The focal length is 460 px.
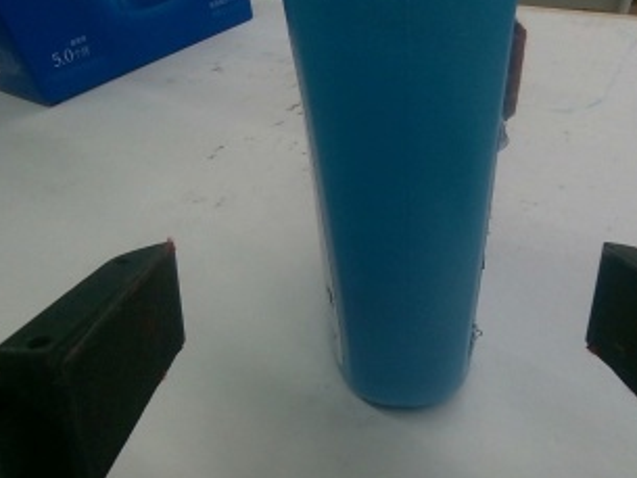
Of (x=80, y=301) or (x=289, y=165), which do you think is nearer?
(x=80, y=301)

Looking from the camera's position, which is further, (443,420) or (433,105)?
(443,420)

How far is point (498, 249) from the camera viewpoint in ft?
0.814

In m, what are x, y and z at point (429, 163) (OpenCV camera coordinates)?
(0.030, -0.020, 0.121)

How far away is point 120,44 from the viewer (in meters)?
0.517

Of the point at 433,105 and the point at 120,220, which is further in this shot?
the point at 120,220

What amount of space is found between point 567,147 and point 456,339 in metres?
0.213

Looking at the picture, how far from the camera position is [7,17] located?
434mm

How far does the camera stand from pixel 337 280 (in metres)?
0.160

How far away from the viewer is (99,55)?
0.505m

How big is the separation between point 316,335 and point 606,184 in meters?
0.206

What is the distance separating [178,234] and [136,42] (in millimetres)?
343

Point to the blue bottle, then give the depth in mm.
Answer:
[406,182], 124 mm

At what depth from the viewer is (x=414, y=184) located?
12.5 cm

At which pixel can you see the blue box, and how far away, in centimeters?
(88,26), 48.7 centimeters

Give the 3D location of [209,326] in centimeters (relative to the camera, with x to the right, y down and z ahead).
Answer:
(-5.5, 4.5, 23.7)

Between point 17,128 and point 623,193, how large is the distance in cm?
53.0

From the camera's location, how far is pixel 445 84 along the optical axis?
10.9 centimetres

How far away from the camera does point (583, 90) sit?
36.1 centimetres
